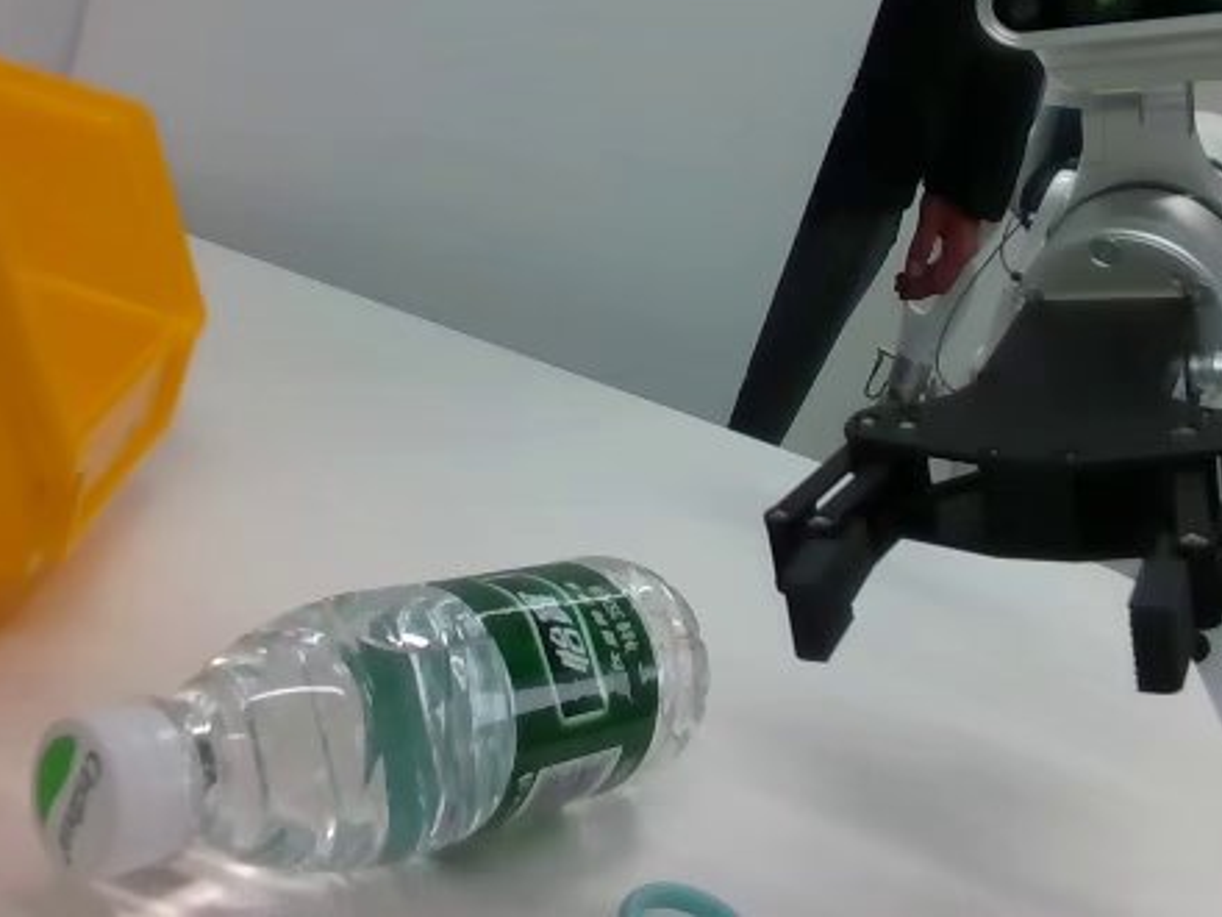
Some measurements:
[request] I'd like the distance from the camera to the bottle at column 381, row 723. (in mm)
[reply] 364 millimeters, roughly.
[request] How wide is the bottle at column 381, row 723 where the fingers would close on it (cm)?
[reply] Around 5.8 centimeters, I'd say.
